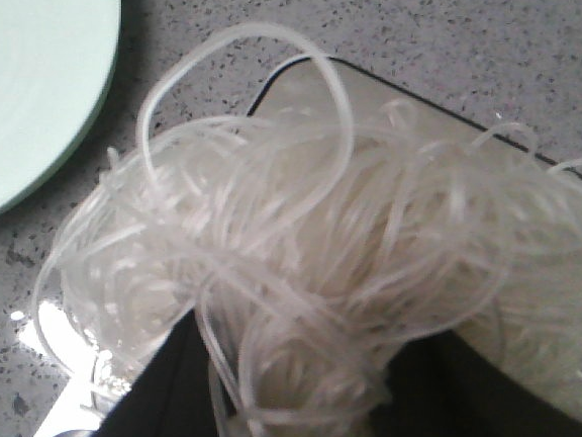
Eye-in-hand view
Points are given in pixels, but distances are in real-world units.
Pixel x=41, y=415 to pixel x=457, y=44, how far? Tell me briefly. I get 0.217 metres.
Tell me the distance between the camera and pixel x=483, y=158. Tell me briefly. I'd say 0.159 metres.
Not the pixel distance, the real one: how far is pixel x=483, y=158 from pixel x=379, y=244? Tell me briefly. approx 0.074 metres
What is the true 3D distance from pixel x=310, y=232 to pixel x=281, y=222? Tell me briefly. Around 0.007 metres, point to point.
